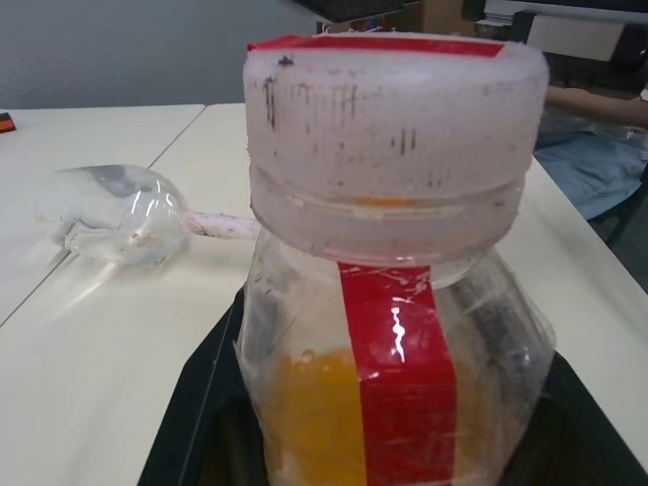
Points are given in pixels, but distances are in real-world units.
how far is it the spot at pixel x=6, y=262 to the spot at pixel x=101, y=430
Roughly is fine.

around 8 inches

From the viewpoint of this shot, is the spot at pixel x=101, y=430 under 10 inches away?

yep

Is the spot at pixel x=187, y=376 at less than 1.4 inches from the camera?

nope

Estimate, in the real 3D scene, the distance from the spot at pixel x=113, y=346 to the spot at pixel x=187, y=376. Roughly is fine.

around 8 inches

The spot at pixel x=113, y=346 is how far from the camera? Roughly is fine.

around 9 inches

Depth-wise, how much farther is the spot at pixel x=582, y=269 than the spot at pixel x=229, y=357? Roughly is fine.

around 8 inches

